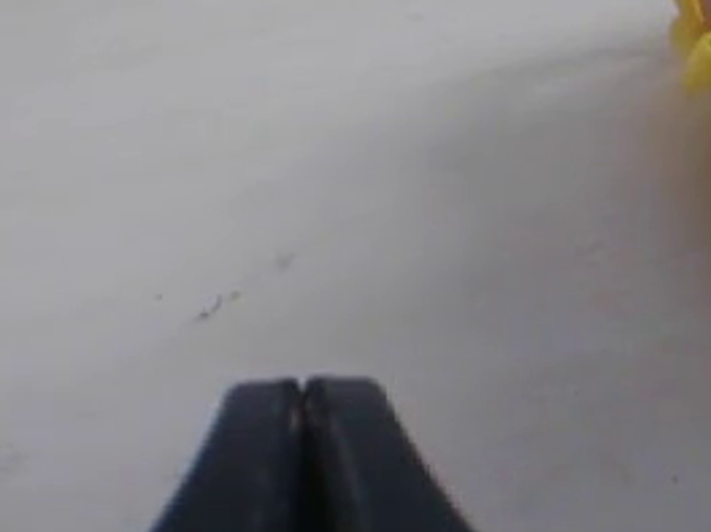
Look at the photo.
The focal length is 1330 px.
How far away from the viewer does the spot at (x=520, y=425) sit, in millimetres?
About 325 mm.

Can you tell how far the spot at (x=325, y=303) is from the camera, in millimetres?
365 mm from the camera.

Distance of the spot at (x=233, y=41) from the lens, in millimetres?
About 475 mm.

How much farther from the viewer is the spot at (x=93, y=101) than the spot at (x=217, y=287), in millimetres?
It's 85 mm deeper.

